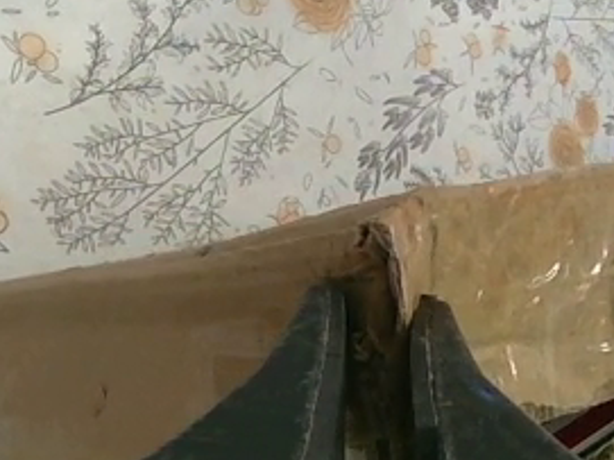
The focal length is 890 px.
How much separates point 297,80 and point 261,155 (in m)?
0.044

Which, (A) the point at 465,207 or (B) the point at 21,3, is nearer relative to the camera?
(A) the point at 465,207

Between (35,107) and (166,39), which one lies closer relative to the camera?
(35,107)

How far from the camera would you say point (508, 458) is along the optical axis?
0.261 feet

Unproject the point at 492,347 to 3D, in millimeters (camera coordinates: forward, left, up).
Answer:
(157, -33, -21)

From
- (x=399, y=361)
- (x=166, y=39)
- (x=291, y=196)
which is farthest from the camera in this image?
(x=291, y=196)

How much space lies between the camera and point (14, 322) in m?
0.222

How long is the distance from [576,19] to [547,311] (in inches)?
18.55

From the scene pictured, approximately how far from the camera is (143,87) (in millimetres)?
362

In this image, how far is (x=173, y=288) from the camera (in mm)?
172

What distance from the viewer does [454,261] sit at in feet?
0.487

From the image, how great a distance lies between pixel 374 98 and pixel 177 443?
1.236 ft

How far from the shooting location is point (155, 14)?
0.369m

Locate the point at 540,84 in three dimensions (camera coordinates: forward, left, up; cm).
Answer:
(55.0, -14.8, 9.2)

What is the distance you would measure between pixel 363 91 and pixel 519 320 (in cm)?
29.6

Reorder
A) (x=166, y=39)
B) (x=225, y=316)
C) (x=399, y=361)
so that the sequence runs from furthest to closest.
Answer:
(x=166, y=39), (x=225, y=316), (x=399, y=361)

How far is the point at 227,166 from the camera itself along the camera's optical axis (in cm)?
38.5

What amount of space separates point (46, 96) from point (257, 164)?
0.098m

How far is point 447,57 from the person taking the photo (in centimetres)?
49.1

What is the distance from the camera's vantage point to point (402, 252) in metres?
0.136

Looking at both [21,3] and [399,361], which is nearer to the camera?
[399,361]

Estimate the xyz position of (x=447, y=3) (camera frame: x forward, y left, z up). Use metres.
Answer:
(0.496, -0.080, 0.129)

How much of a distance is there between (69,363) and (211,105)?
0.198 m
